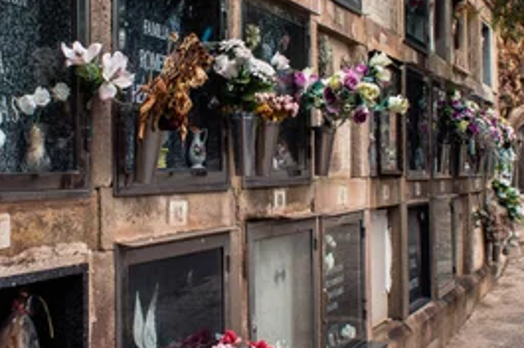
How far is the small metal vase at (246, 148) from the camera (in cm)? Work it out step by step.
Edge pixels: (244, 112), (244, 176)
Actual size ~ 28.5 cm
Apparent size = 176 - 112 = 64 px
Focal length ~ 930 px
Distance from the camera = focal length * actual size / apparent size = 930 * 28.5 / 64 = 414.1 cm
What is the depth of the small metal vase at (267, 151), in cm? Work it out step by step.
Edge pixels: (269, 120), (262, 176)
Actual size ~ 26.1 cm
Apparent size = sqrt((269 - 262)**2 + (176 - 120)**2) = 56 px
Distance from the camera = focal length * actual size / apparent size = 930 * 26.1 / 56 = 433.4 cm
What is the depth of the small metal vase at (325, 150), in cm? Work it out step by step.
Edge pixels: (327, 123), (318, 175)
Actual size ~ 28.8 cm
Apparent size = sqrt((327 - 318)**2 + (175 - 123)**2) = 53 px
Distance from the camera = focal length * actual size / apparent size = 930 * 28.8 / 53 = 505.4 cm
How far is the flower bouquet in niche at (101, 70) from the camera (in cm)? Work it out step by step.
Edge pixels: (61, 43), (117, 95)
Actual size ~ 23.6 cm
Apparent size = sqrt((117 - 61)**2 + (95 - 43)**2) = 76 px
Distance from the camera = focal length * actual size / apparent size = 930 * 23.6 / 76 = 288.8 cm
